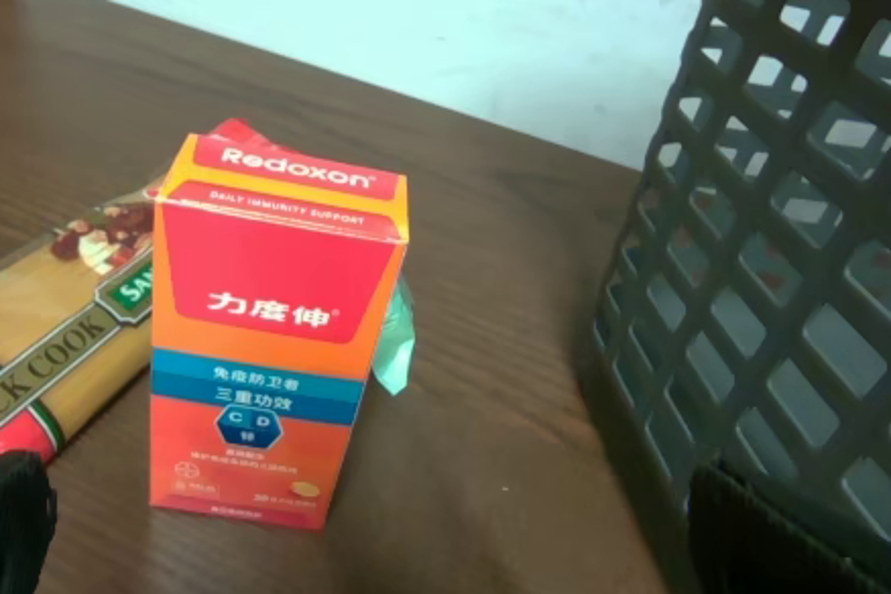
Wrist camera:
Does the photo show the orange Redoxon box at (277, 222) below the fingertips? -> No.
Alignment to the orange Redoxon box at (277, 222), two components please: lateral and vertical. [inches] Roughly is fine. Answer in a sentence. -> The offset is 1 inch to the left and 0 inches up.
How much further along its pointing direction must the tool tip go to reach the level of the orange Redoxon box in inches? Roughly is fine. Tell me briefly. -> Close to 4 inches.
